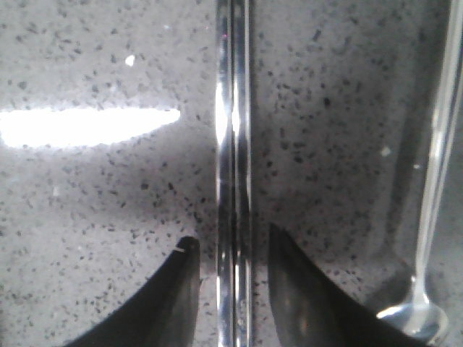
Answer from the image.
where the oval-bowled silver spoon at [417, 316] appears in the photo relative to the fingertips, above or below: below
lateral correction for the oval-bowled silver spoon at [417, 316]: right
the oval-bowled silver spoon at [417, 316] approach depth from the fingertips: 1.7 centimetres
